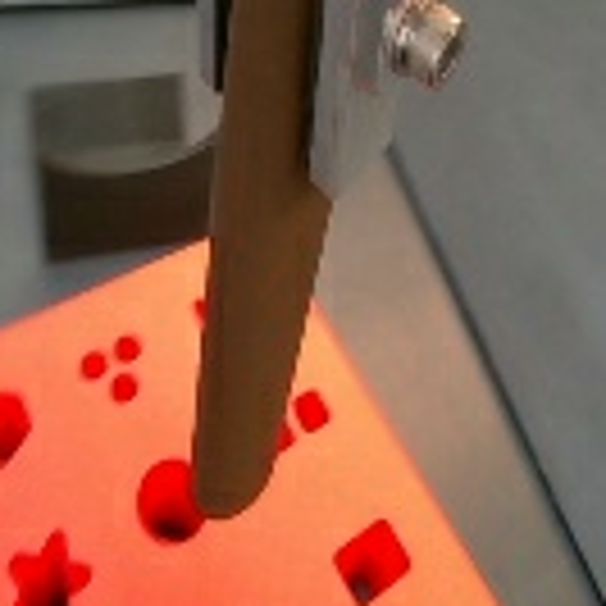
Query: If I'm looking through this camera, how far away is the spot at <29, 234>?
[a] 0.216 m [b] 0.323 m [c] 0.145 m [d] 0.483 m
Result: d
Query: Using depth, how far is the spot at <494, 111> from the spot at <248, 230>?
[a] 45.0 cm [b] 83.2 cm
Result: a
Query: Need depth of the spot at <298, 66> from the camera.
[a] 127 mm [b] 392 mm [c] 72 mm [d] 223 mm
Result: a
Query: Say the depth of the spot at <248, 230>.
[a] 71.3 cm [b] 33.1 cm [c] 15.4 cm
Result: c
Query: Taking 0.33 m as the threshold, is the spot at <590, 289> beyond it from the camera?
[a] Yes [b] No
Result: a
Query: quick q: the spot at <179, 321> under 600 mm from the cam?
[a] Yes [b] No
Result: a
